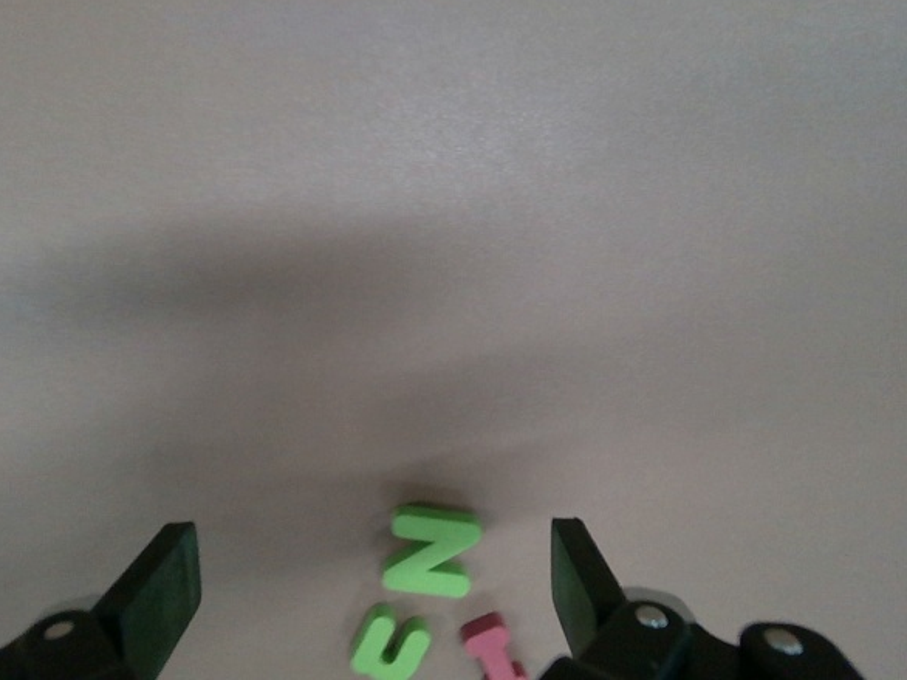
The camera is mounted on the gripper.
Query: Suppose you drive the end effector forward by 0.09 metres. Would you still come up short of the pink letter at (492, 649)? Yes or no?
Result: No
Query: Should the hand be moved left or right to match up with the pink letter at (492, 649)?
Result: For the pink letter at (492, 649), it's right.
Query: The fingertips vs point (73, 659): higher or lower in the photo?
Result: The fingertips are higher in the photo.
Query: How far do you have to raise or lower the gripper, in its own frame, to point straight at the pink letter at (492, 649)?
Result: You'd move 0.072 metres down.
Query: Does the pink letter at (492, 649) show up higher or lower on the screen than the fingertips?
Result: The pink letter at (492, 649) is lower in the image.
